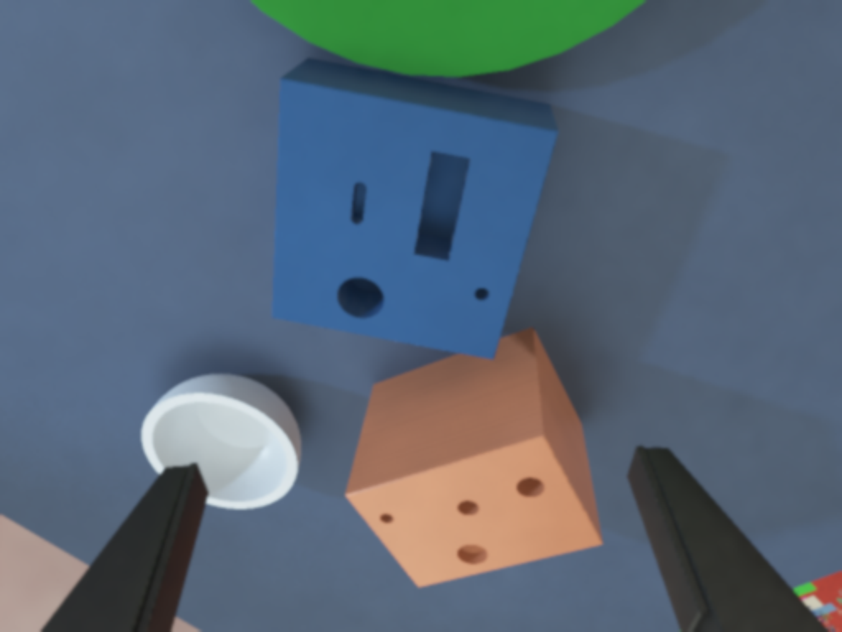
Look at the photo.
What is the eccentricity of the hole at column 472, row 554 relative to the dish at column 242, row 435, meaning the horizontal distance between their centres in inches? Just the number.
4.5
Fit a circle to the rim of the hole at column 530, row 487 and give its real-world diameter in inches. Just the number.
0.4
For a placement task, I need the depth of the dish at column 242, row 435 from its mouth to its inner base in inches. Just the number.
1.0
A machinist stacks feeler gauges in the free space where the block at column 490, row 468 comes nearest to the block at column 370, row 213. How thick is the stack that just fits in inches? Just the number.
0.5
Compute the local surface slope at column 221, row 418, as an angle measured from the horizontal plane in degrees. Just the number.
0
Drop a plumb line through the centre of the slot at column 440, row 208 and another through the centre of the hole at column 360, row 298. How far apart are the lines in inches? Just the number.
1.8
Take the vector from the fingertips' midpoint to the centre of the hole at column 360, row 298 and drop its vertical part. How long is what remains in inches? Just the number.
1.5
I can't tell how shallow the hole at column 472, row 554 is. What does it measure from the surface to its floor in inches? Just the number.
0.2
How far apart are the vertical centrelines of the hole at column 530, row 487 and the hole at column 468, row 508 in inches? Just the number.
1.0
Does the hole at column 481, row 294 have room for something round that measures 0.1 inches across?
Yes.
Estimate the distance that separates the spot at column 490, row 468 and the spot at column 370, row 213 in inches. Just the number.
3.8
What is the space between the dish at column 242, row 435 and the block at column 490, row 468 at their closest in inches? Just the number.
1.4
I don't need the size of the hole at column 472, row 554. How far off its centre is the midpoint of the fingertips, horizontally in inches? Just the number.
4.6
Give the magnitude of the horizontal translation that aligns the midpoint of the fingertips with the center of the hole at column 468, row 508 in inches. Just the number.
3.6
